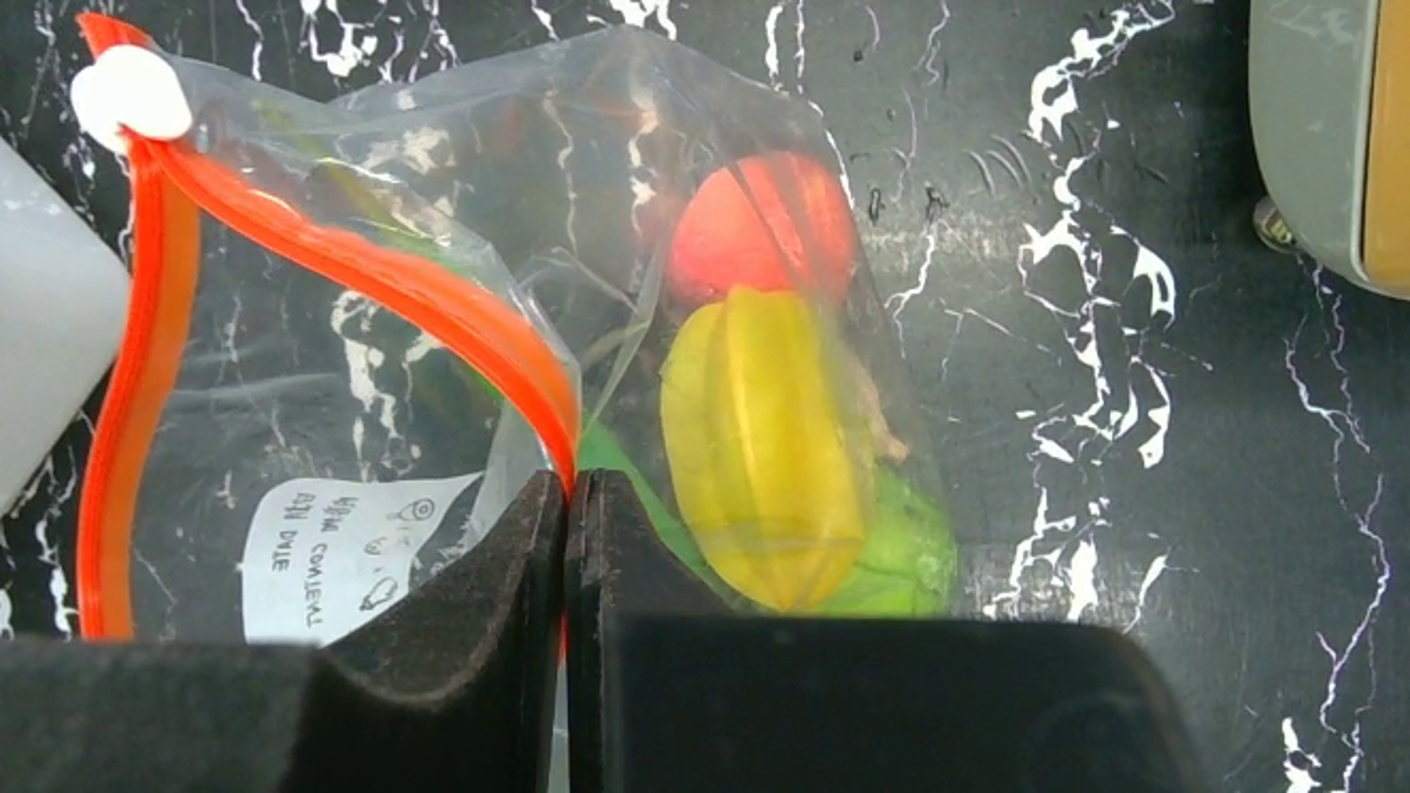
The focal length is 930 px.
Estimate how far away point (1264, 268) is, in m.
0.32
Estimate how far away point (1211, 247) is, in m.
0.32
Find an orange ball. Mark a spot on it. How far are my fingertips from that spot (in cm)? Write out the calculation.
Where the fingertips would meet: at (570, 490), depth ~ 14.9 cm
Orange ball: at (762, 237), depth ~ 36.7 cm
Ahead = object depth - fingertip depth = 36.7 - 14.9 = 21.8 cm
Right of the fingertips ~ 6.4 cm
Down from the fingertips ~ -7.5 cm
Distance = sqrt(ahead**2 + right**2 + down**2) = sqrt(21.8**2 + 6.4**2 + (-7.5)**2) = 23.9 cm
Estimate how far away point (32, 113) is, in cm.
42.5
